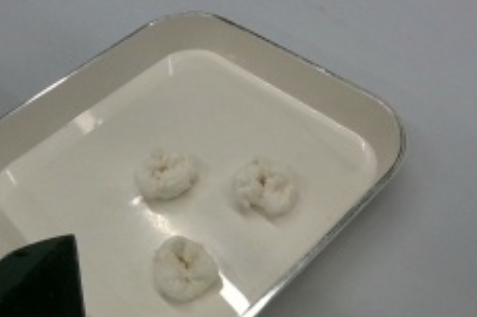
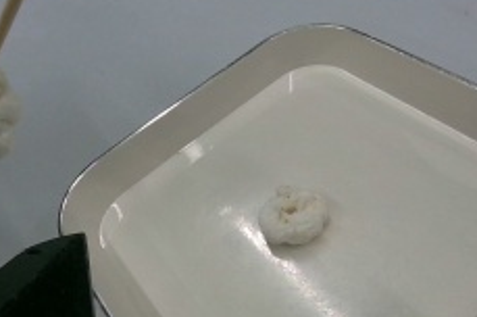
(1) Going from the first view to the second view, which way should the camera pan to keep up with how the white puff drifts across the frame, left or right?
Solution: right
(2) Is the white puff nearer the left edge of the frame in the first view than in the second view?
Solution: yes
